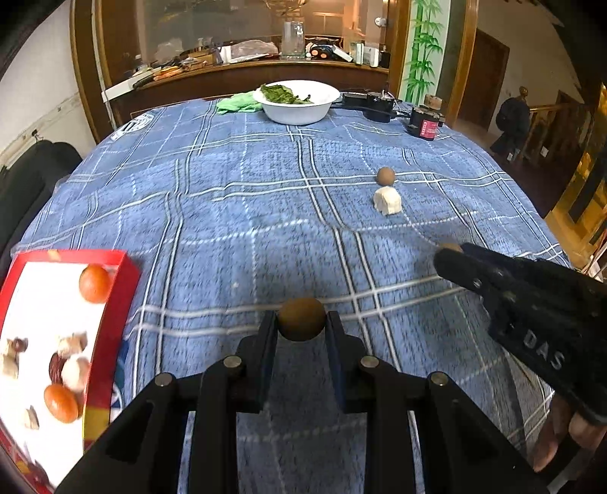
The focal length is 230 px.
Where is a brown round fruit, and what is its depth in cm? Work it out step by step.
Position in the image: (302, 318)
Edges: (278, 321), (326, 317)
Size in pixels = √((326 − 278)² + (321 − 317)²) = 48 px
Real size ≈ 2.4 cm
Distance from the camera = focal length × real size / size in pixels = 230 × 2.4 / 48 = 11.5 cm
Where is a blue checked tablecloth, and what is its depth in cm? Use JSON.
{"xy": [235, 213], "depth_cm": 19.3}
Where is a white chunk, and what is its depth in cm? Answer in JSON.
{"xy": [388, 201], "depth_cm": 19.5}
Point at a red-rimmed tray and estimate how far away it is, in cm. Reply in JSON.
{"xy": [114, 289], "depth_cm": 12.7}
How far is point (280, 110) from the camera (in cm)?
31.1
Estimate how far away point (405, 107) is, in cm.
40.9
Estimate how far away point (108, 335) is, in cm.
11.3
